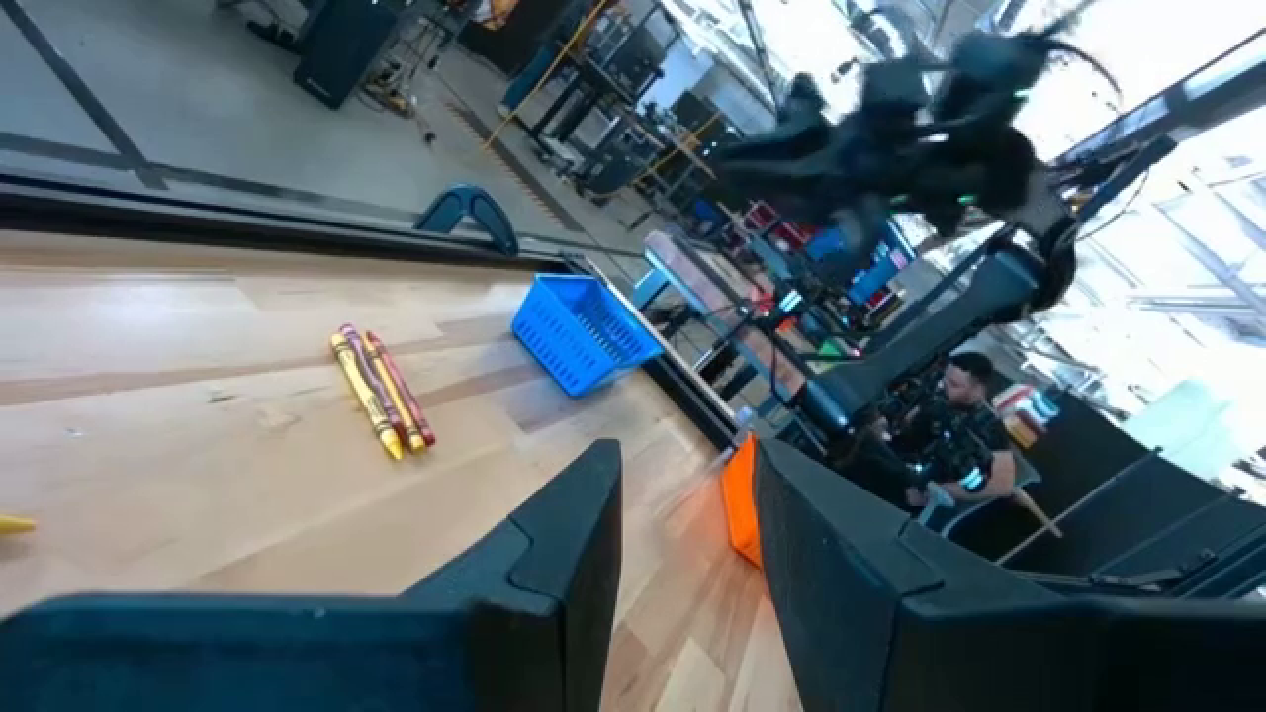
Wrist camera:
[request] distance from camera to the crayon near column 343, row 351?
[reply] 379 mm.
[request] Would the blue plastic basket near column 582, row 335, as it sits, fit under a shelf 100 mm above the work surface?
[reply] yes
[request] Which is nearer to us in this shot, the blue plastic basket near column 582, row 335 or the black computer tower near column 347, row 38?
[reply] The blue plastic basket is in front.
